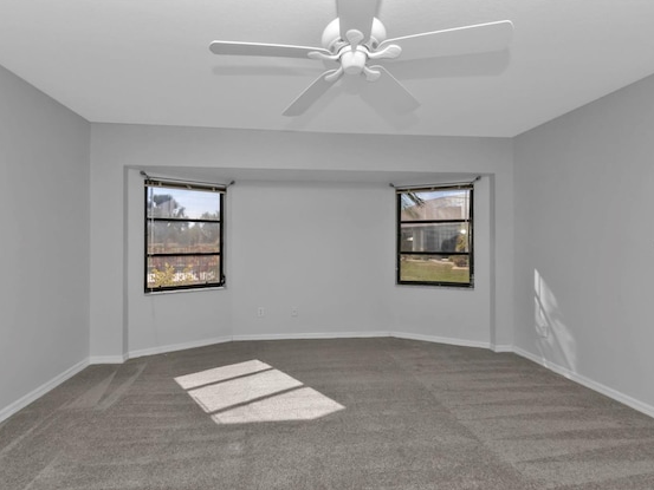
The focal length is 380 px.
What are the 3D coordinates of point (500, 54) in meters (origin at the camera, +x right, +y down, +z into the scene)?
(1.13, -1.24, 2.50)

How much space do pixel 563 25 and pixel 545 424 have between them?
2518 millimetres

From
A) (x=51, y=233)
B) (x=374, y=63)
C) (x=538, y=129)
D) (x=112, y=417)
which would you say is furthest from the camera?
(x=538, y=129)

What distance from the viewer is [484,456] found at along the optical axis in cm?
225

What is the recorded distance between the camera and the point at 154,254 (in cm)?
427

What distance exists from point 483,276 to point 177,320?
3676 millimetres

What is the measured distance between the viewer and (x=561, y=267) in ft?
12.1

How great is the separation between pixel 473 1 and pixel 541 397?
2.90 meters

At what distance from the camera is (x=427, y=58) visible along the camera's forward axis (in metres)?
2.50

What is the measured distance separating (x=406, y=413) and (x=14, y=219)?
10.5 ft

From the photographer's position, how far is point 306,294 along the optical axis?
4996 mm

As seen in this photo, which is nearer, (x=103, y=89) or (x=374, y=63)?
(x=374, y=63)

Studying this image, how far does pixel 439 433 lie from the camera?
249 centimetres

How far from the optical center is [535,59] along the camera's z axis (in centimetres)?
254

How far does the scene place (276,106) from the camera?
334cm

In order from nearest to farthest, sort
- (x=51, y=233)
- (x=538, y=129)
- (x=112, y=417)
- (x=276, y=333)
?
1. (x=112, y=417)
2. (x=51, y=233)
3. (x=538, y=129)
4. (x=276, y=333)

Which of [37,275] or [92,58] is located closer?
[92,58]

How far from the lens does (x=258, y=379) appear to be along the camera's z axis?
11.3 ft

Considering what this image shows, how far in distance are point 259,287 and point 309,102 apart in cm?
306

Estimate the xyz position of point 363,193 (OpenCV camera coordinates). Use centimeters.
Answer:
(49, -69, 507)

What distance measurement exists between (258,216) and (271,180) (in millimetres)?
501

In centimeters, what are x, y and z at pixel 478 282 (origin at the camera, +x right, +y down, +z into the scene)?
(183, 46, 464)

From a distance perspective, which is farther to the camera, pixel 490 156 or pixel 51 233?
pixel 490 156
